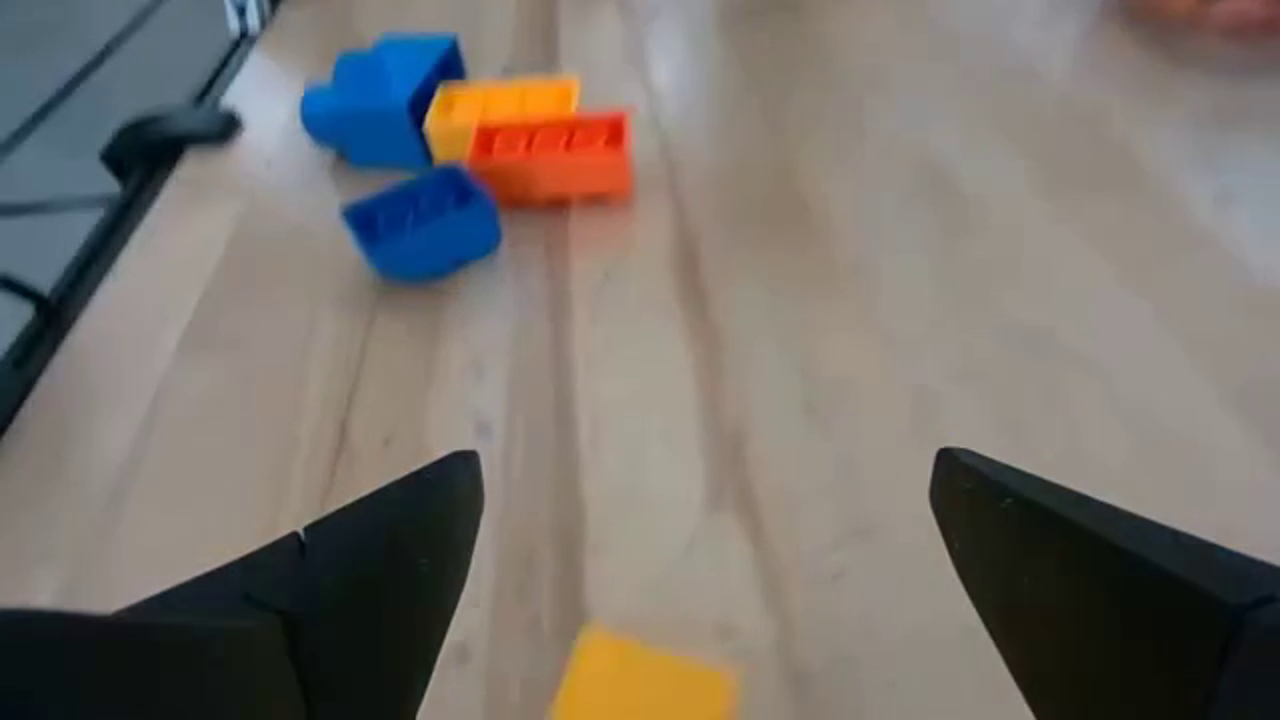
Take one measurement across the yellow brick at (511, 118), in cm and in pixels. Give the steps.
True size ≈ 6.1 cm
Edges: (424, 123), (568, 115)
Apparent size = √((568 - 424)² + (123 - 115)²) = 144 px
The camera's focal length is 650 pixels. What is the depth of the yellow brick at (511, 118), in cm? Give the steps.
Distance from the camera = focal length × true size / apparent size = 650 × 6.1 / 144 = 27.5 cm
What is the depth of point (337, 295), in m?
0.240
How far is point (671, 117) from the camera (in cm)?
30.5
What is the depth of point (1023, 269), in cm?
22.6
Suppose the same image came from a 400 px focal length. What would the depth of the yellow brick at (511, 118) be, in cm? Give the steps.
Distance from the camera = focal length × true size / apparent size = 400 × 6.1 / 144 = 16.9 cm
